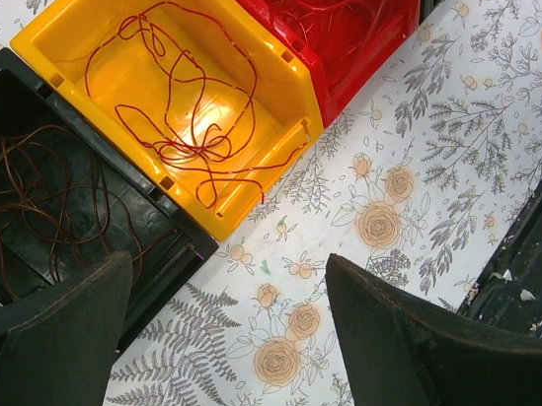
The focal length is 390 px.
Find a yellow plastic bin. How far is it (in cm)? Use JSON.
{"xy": [116, 65], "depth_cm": 30.3}
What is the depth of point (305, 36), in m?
0.323
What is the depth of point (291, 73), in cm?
25.0
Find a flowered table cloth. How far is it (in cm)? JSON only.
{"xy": [412, 187], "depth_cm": 34.4}
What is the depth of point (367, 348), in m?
0.106
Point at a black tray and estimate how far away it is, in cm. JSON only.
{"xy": [6, 99], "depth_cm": 23.7}
